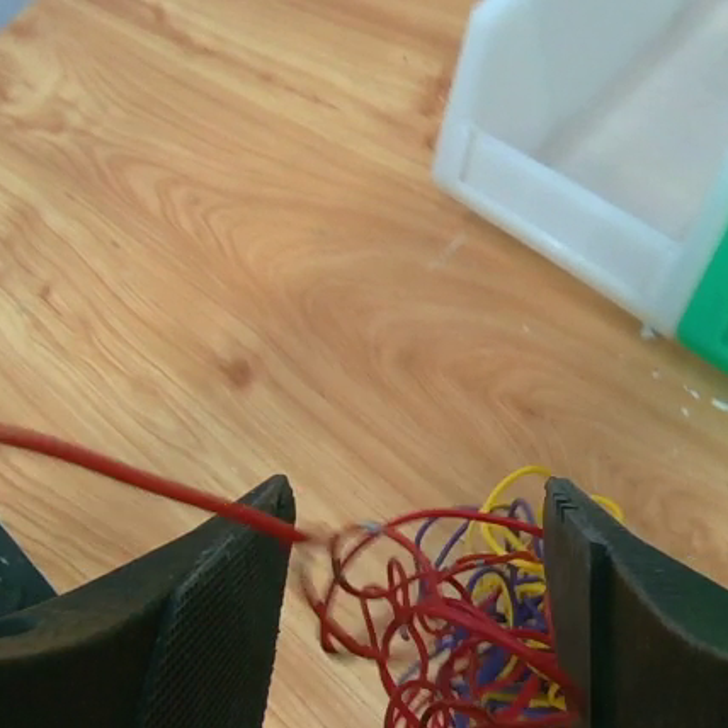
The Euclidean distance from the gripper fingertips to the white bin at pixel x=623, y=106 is 9.8 inches.
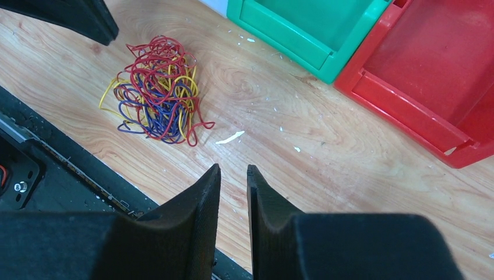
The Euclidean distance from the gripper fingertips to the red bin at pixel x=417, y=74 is 7.9 inches.
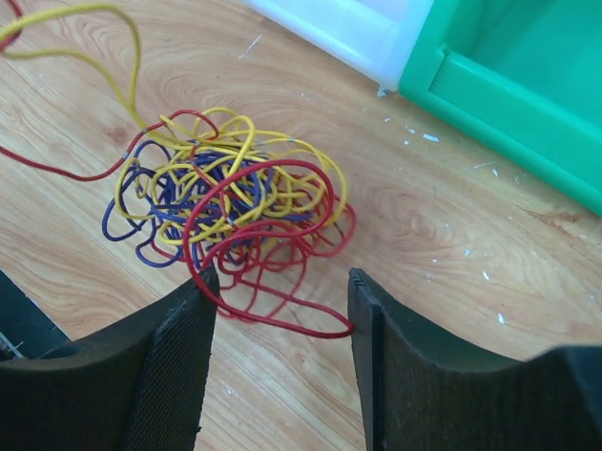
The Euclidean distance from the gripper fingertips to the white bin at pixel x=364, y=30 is 5.3 inches.
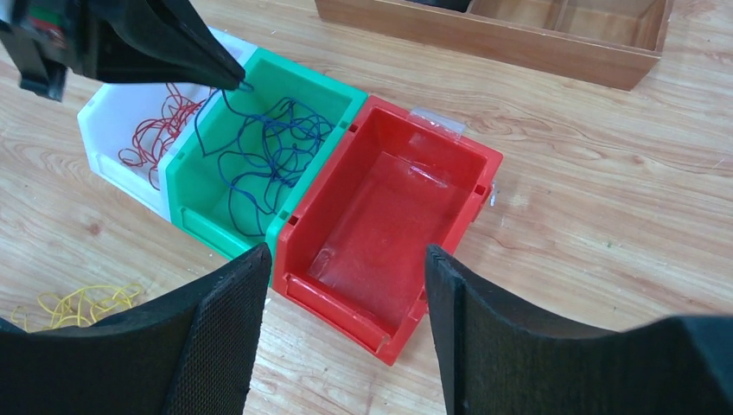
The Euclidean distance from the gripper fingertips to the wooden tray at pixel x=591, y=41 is 13.0 inches.
